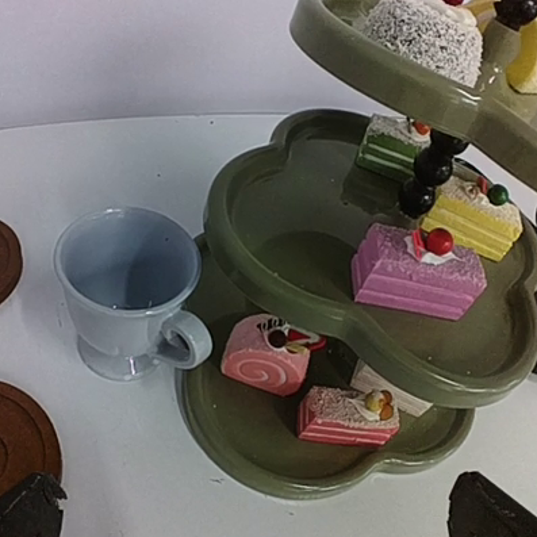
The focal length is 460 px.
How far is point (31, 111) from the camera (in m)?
0.484
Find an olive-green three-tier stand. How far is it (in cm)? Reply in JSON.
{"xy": [292, 207], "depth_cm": 27.3}
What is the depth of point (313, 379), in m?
0.344
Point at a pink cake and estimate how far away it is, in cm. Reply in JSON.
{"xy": [388, 279], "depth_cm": 22.2}
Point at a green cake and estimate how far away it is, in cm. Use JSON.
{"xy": [392, 144], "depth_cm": 30.7}
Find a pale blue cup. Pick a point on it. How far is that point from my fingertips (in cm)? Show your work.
Where the fingertips would meet: pixel (256, 506), depth ≈ 9.3 cm
Pale blue cup: pixel (127, 265), depth ≈ 30.8 cm
Ahead = object depth - fingertip depth = 30.8 - 9.3 = 21.5 cm
Right of the fingertips ≈ -8.8 cm
Down from the fingertips ≈ -5.4 cm
Straight-line distance = sqrt(ahead^2 + right^2 + down^2) = sqrt(21.5^2 + (-8.8)^2 + (-5.4)^2) = 23.9 cm
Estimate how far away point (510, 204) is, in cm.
28.3
